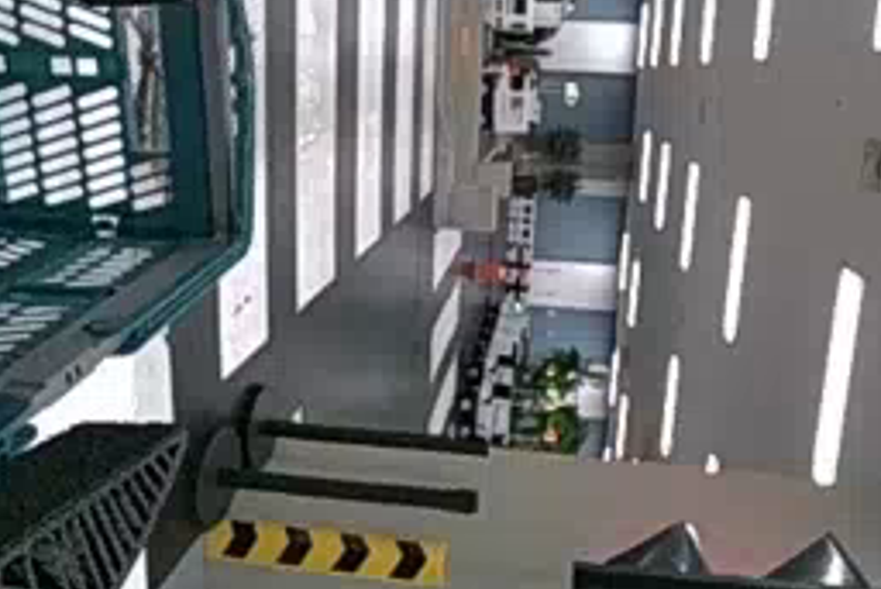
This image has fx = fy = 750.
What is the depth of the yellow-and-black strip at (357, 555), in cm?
247.6
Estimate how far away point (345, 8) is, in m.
3.600
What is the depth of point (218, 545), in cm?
243.9
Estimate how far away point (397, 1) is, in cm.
468.1
